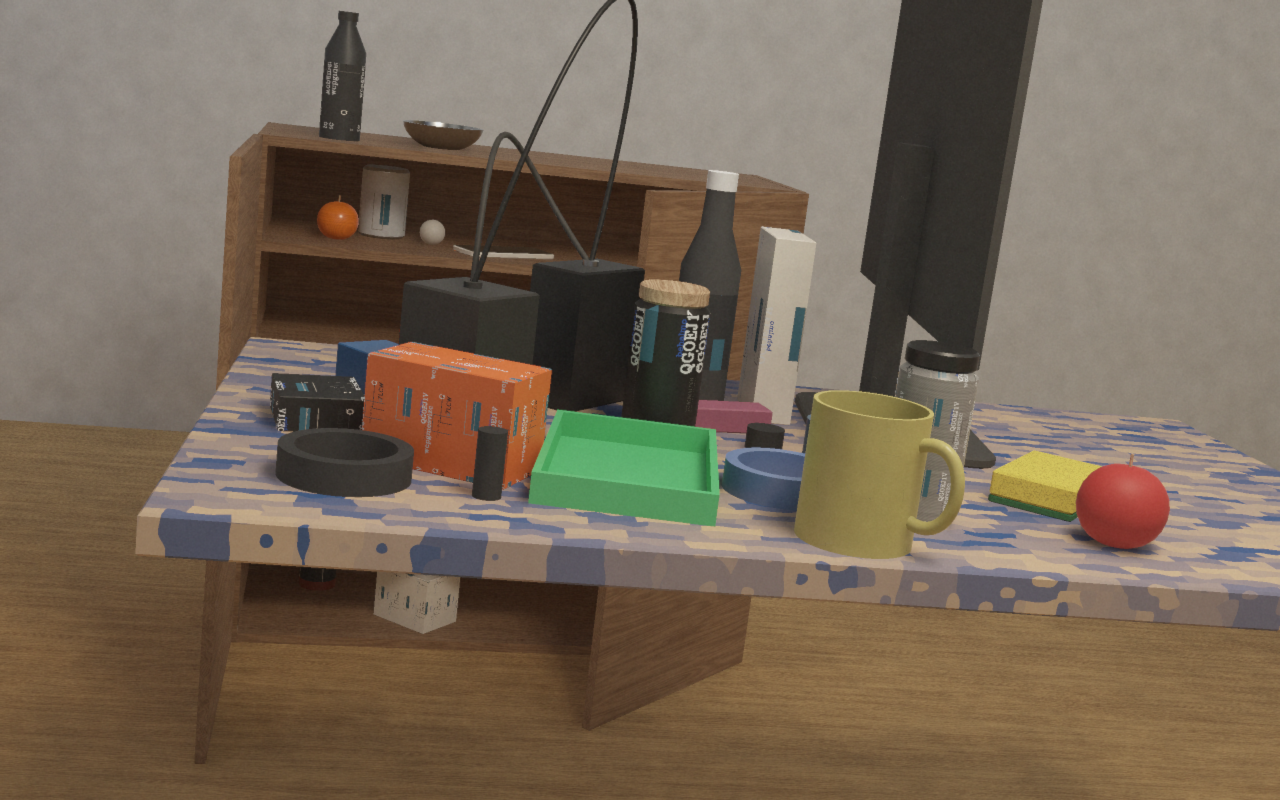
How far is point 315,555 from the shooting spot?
0.98 metres

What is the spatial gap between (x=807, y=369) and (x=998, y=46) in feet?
8.21

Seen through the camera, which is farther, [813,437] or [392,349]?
[392,349]

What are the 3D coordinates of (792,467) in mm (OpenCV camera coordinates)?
(127, 56, 1230)

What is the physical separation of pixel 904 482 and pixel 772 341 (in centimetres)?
39.1

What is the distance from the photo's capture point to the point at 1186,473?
1441 mm

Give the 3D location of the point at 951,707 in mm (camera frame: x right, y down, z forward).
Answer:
(503, 496, 2385)

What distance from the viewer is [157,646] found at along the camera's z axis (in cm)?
224.9

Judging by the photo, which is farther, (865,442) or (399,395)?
(399,395)

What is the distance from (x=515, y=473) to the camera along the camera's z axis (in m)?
1.13

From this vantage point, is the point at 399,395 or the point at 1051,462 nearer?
the point at 399,395

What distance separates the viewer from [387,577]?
2.41m

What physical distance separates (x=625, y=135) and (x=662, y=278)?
1.50 meters

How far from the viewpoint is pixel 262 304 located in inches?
92.32

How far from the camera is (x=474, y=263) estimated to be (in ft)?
4.15

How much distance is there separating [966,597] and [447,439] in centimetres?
40.0

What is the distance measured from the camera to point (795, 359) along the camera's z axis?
56.04 inches
